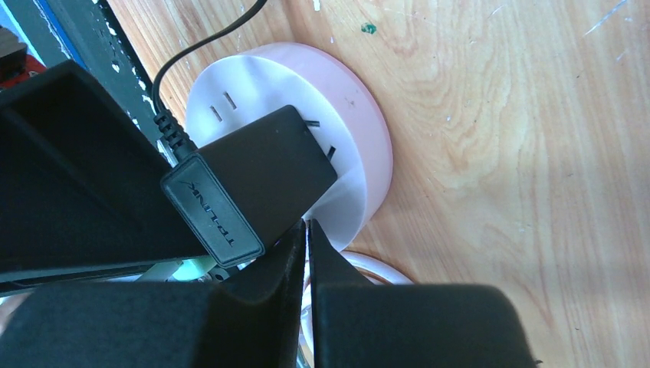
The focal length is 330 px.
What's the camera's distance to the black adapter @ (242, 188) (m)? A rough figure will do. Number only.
0.10
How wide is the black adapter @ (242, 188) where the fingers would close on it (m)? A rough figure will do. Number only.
0.03
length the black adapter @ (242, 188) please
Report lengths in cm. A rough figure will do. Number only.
5
